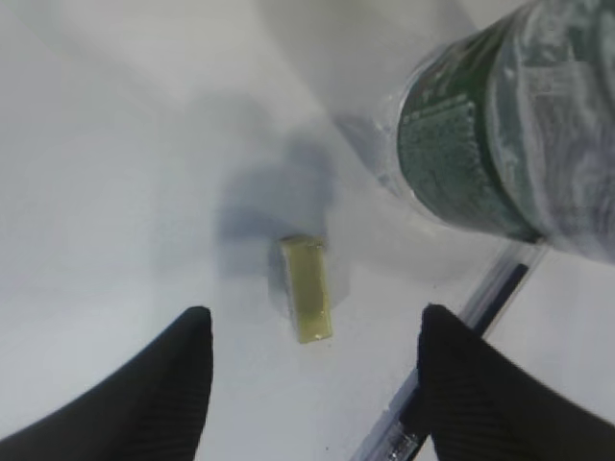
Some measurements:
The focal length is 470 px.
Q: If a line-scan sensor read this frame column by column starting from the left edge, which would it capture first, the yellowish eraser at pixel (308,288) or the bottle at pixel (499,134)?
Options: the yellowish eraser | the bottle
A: the yellowish eraser
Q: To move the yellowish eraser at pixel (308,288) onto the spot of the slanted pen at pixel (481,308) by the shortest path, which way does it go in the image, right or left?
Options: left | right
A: right
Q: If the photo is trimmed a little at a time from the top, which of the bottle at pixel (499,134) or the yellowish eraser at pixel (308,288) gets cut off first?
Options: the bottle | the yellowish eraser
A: the bottle
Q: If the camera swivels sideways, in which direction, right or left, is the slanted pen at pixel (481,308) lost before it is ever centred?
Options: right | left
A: left
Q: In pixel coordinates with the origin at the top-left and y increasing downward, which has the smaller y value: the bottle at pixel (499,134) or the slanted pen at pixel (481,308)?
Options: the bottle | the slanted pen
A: the bottle
